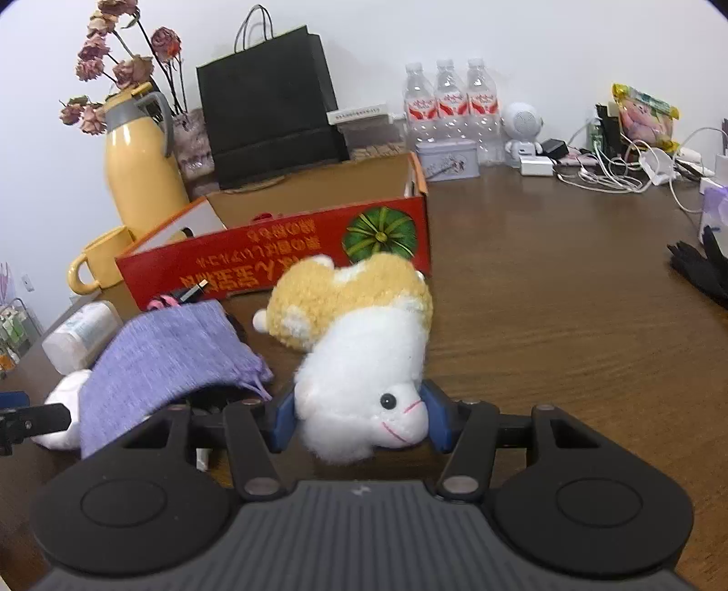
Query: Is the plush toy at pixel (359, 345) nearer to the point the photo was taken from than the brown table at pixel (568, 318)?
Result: yep
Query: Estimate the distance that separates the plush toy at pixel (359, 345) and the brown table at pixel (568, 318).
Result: 15.8 cm
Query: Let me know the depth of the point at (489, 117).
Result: 54.4 cm
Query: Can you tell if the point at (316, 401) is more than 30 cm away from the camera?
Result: nope
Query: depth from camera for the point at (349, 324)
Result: 14.2 cm
